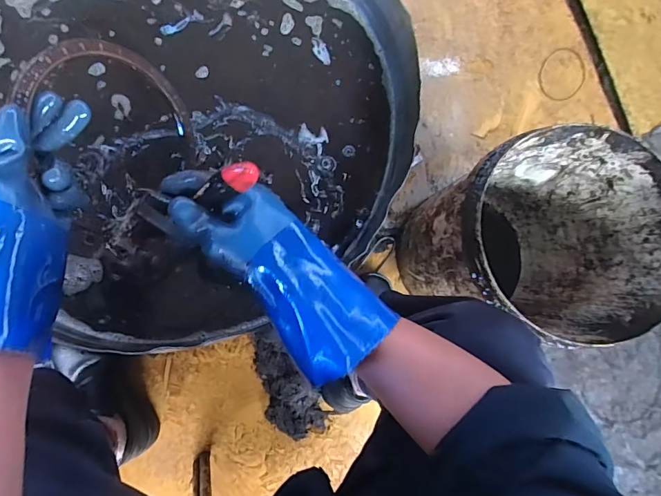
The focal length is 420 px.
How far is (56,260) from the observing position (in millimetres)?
317

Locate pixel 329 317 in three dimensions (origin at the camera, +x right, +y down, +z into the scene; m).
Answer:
(-0.002, 0.054, 0.326)

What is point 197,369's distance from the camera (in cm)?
72.9

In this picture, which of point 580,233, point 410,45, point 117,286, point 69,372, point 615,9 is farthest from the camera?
point 615,9

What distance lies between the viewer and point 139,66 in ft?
1.31

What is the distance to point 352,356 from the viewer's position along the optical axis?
12.46 inches

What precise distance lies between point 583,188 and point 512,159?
0.12m

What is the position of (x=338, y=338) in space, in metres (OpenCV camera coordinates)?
(0.005, 0.069, 0.321)

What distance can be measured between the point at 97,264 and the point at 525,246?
74.6 cm

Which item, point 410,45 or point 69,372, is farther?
point 69,372

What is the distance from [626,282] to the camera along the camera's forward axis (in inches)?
25.45

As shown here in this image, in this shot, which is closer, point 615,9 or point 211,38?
point 211,38

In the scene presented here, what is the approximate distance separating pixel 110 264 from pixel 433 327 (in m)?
0.35

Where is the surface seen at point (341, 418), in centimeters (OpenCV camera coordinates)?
(1.8, 31.0, 76.7)

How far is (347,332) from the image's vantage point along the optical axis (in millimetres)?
322

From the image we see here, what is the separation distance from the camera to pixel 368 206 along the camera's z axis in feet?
1.75

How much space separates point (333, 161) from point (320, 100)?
0.08 metres

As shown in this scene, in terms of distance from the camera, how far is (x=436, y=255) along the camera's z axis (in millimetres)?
663

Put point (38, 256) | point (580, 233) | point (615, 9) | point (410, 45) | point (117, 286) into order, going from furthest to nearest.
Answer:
point (615, 9) > point (580, 233) > point (410, 45) > point (117, 286) > point (38, 256)

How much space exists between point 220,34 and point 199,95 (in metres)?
0.08

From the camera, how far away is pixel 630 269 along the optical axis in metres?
0.65

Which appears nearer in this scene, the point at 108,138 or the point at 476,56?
the point at 108,138

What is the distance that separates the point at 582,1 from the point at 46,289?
1.15 metres
